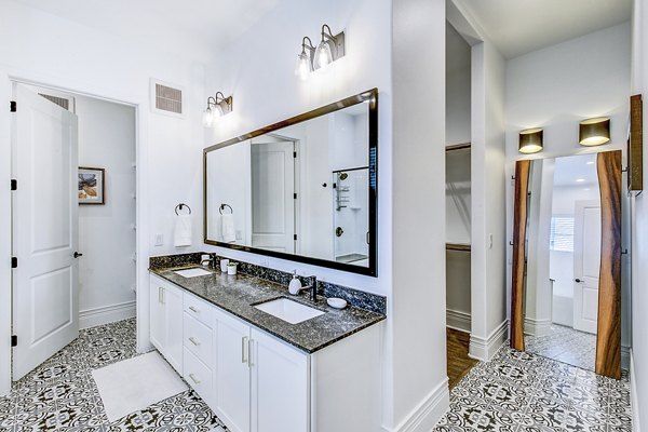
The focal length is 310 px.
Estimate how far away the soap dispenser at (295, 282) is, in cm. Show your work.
Opposite edges: (297, 273), (290, 294)
True size ≈ 14.9 cm
Apparent size = √((297 - 290)² + (294 - 273)²) = 22 px
Distance = focal length · true size / apparent size = 310 · 14.9 / 22 = 210.0 cm
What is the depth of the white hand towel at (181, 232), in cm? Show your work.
Opposite edges: (182, 214), (182, 246)
True size ≈ 32.7 cm
Apparent size = 246 - 214 = 32 px
Distance = focal length · true size / apparent size = 310 · 32.7 / 32 = 316.8 cm
